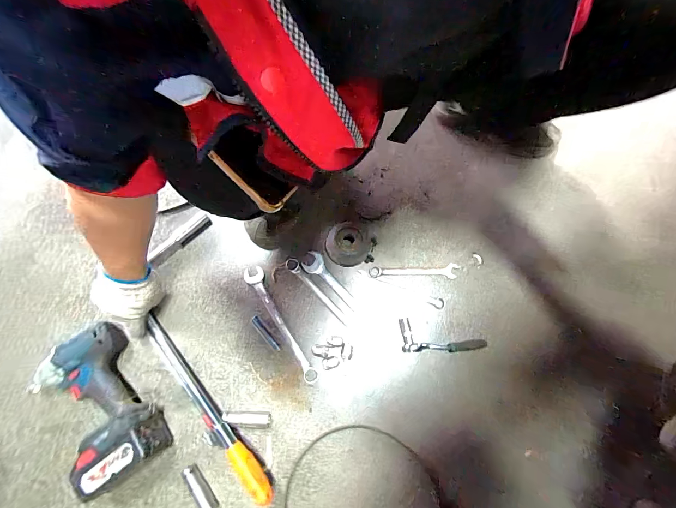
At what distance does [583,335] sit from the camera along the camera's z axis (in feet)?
1.914

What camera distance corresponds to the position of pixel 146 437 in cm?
50.4

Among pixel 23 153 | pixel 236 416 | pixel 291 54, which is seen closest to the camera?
pixel 291 54

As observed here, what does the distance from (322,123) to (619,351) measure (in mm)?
681

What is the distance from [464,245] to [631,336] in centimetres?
34.4

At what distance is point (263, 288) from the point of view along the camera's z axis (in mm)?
627

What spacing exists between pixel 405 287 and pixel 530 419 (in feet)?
1.049

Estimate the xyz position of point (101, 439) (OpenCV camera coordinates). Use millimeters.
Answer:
(-350, 276, 491)

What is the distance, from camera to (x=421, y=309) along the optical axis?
0.614m

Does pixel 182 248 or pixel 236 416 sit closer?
pixel 236 416

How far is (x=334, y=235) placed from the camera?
2.071 feet

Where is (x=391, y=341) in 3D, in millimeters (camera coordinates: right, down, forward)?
(104, 165, 601)

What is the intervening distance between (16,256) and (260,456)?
1.967ft

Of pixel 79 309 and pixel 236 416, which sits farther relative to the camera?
pixel 79 309

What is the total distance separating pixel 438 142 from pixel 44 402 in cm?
89.1

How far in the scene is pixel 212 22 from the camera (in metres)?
0.163

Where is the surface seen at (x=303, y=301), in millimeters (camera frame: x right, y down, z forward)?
(-65, 92, 623)

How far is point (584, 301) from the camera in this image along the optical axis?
610mm

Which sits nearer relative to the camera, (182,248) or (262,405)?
(262,405)

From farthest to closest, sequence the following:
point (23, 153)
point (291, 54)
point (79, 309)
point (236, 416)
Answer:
point (23, 153)
point (79, 309)
point (236, 416)
point (291, 54)

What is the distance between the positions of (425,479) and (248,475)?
0.291 m

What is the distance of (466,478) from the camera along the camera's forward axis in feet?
1.739

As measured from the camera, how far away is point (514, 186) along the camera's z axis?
0.683 metres
